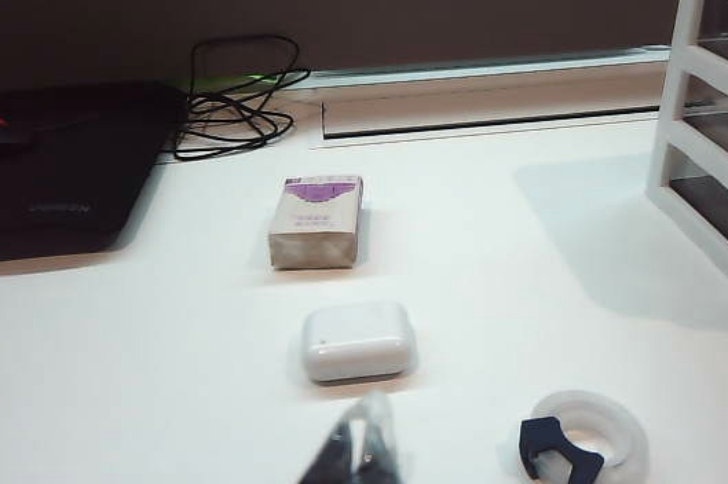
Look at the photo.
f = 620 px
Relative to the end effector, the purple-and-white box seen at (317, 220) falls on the left.
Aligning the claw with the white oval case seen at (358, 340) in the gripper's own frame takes 2.2 centimeters left and 12.8 centimeters down.
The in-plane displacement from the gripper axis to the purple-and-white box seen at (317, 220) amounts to 5.6 centimeters left and 11.9 centimeters down.
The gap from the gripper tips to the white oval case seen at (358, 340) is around 21.2 centimeters.
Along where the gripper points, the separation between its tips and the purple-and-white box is 26.6 centimeters.
